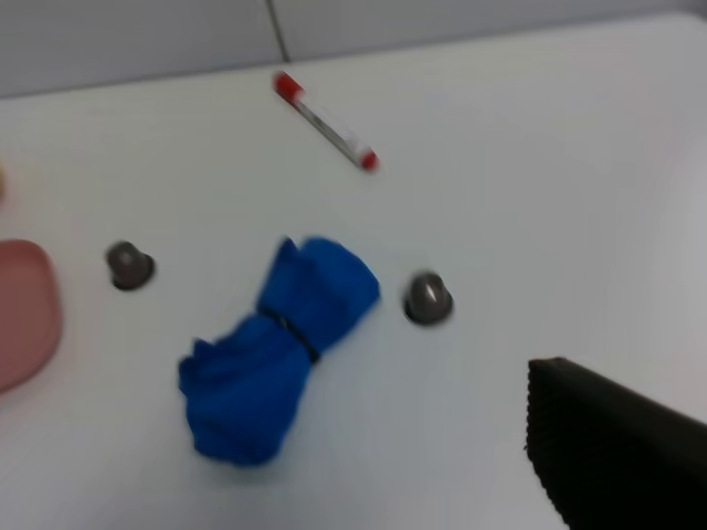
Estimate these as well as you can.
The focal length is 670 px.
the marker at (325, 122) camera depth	61.0 centimeters.
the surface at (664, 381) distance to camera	43.3 centimeters.
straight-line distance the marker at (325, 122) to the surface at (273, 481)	32.4 centimeters.
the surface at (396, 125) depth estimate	62.0 centimeters.
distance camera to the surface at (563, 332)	46.6 centimeters.
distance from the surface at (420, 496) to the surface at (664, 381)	17.2 centimeters.
